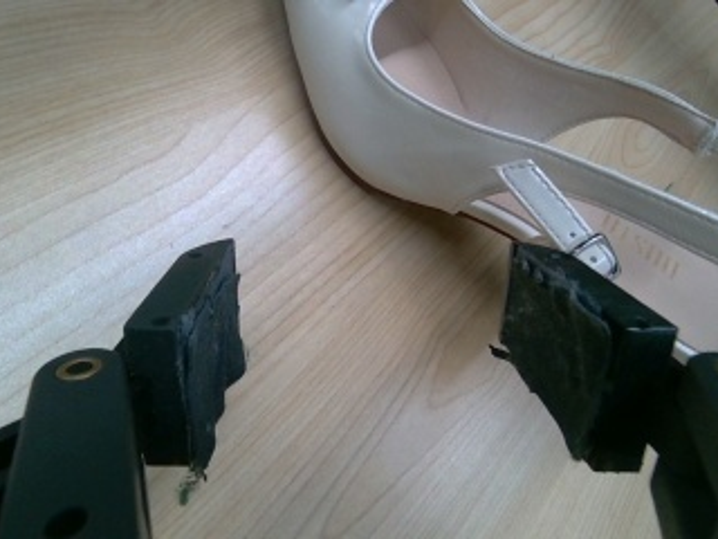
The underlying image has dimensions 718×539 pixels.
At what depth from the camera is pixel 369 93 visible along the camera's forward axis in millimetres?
166

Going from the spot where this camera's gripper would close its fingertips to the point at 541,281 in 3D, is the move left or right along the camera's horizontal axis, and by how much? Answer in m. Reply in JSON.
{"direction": "right", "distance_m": 0.033}

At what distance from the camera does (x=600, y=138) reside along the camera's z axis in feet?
0.952

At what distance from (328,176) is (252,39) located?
2.51 inches

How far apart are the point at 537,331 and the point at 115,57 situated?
15.9cm

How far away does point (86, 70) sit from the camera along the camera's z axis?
0.506 ft

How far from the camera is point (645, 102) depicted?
0.541 feet

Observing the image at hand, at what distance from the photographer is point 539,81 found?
18.9 cm

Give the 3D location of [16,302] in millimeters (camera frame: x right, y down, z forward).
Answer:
(-93, 9, 125)

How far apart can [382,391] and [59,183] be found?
0.124m

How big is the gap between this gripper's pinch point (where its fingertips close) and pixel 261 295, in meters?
0.057

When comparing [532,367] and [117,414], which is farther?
[532,367]

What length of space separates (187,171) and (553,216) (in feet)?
0.374

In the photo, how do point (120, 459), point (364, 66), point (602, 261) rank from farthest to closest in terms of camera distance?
point (364, 66), point (602, 261), point (120, 459)

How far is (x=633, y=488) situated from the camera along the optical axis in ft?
0.713

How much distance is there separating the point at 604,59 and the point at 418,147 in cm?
23.1

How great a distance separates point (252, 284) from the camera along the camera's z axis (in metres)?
0.160

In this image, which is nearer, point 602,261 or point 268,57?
point 602,261

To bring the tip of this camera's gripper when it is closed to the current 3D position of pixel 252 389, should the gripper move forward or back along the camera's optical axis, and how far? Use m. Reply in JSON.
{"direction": "forward", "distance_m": 0.036}

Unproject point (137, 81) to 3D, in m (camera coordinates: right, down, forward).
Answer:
(-0.076, -0.064, 0.162)

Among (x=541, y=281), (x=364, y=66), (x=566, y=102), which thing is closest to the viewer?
(x=541, y=281)

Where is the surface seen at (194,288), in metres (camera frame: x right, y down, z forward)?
(-0.028, 0.003, 0.079)

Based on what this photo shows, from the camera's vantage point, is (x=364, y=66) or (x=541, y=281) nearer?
(x=541, y=281)

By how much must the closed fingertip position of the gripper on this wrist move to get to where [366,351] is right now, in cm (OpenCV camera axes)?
(0.1, 2.2, 6.0)

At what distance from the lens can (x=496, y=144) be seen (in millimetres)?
146

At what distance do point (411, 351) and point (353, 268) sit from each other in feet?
0.123

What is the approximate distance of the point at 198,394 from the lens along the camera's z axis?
2.96 inches
